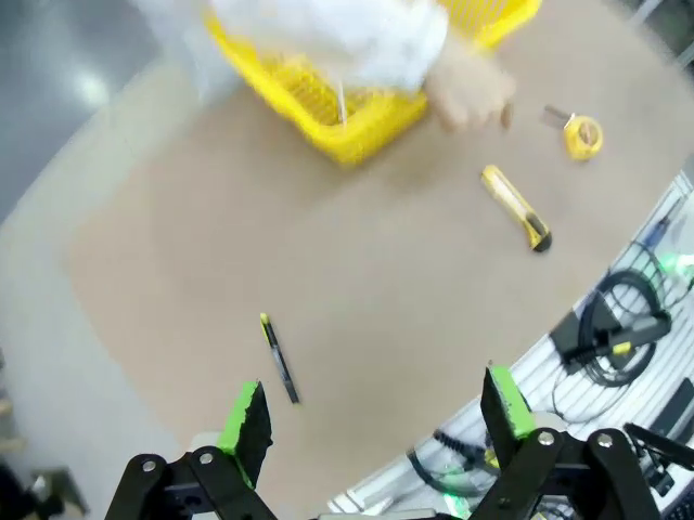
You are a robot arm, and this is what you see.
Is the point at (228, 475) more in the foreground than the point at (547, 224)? Yes
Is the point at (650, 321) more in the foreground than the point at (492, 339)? No
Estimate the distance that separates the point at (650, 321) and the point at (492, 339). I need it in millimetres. Roughly 388 mm
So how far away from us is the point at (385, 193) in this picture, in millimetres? Roughly 527 mm
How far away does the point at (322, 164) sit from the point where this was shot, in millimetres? Roughly 535 mm
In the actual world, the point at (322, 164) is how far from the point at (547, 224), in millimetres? Roughly 333 mm
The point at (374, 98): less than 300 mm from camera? No
